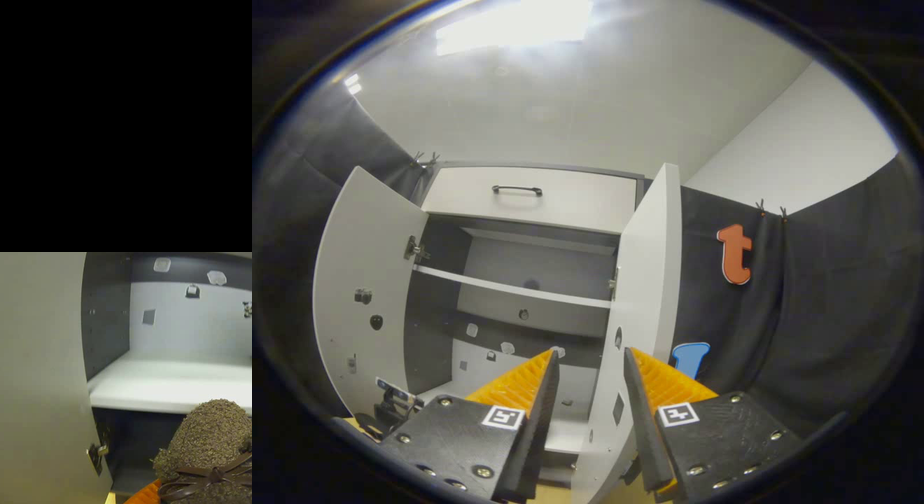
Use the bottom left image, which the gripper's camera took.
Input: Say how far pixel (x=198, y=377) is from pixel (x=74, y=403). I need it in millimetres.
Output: roughly 167 mm
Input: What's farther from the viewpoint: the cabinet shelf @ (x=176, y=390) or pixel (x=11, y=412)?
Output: The cabinet shelf @ (x=176, y=390) is more distant.
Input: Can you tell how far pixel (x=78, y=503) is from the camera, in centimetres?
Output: Depth: 15.7 cm.
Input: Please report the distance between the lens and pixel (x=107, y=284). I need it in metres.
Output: The camera is 0.273 m from pixel (x=107, y=284).
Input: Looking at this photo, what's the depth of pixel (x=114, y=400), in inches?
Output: 7.4 in from the camera.
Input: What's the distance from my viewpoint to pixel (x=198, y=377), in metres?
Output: It's 0.241 m away.
